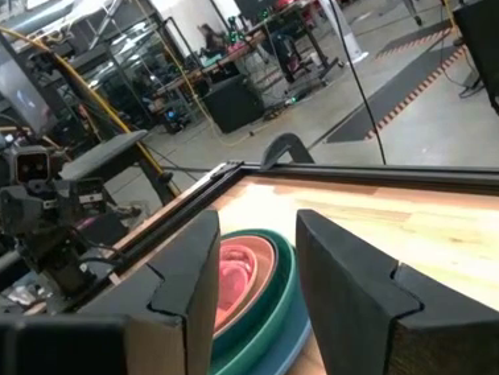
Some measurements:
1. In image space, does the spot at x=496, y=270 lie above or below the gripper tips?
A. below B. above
A
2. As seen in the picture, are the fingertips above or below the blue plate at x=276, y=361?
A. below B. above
B
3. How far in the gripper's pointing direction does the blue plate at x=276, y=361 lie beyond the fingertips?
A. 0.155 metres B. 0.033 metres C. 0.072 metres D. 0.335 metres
A
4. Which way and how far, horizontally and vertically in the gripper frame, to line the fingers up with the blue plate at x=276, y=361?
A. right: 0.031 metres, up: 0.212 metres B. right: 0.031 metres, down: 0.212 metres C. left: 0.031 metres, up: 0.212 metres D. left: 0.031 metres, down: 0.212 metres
B
